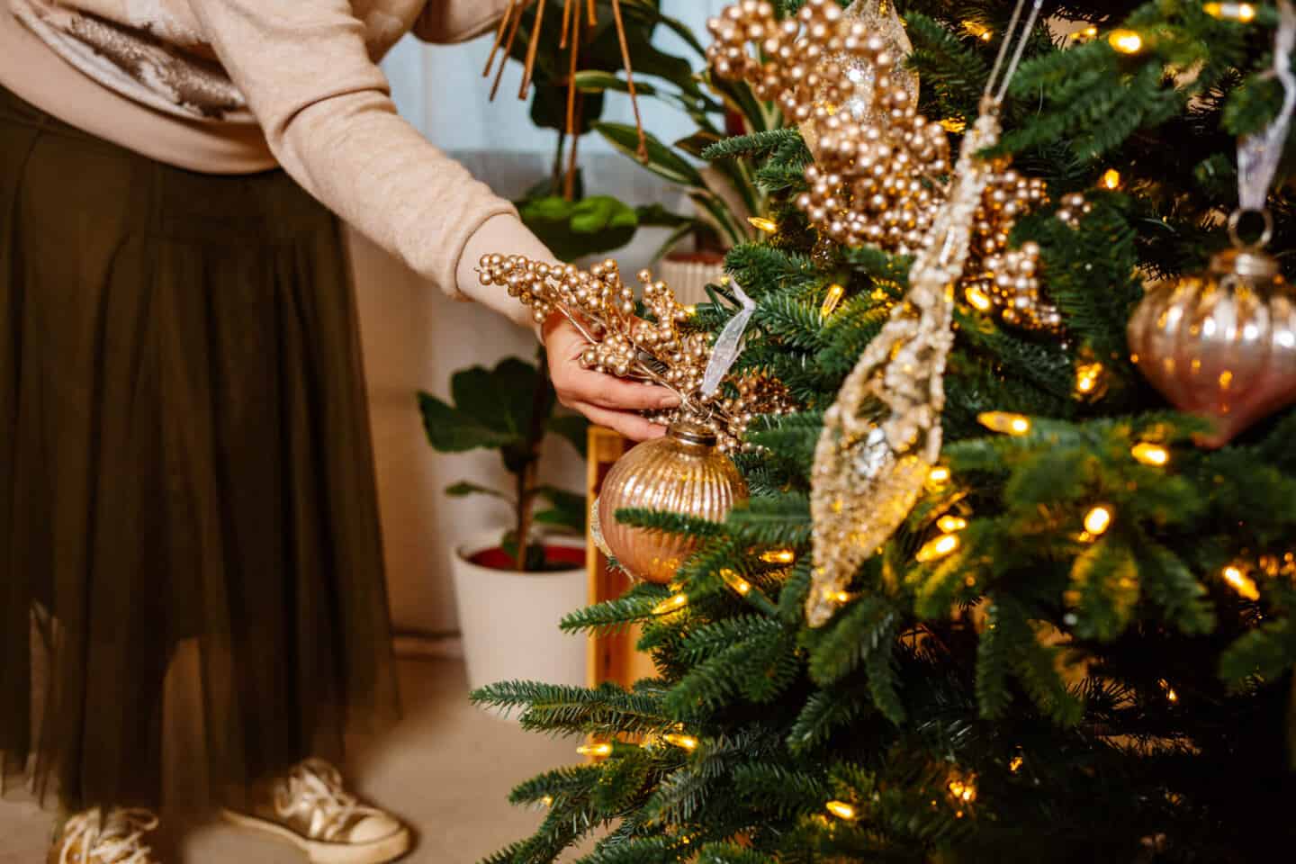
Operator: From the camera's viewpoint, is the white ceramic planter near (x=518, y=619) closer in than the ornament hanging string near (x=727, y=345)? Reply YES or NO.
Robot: NO
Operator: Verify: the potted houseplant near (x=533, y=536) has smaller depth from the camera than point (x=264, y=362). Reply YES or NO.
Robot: NO
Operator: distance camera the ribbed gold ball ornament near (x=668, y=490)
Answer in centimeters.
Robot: 94 cm from the camera.
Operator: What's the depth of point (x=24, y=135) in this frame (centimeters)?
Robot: Point (x=24, y=135) sits about 135 cm away.
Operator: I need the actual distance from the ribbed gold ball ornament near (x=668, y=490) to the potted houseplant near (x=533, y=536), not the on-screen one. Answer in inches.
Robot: approx 39 in
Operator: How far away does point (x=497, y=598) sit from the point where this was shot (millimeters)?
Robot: Maybe 1798 mm.
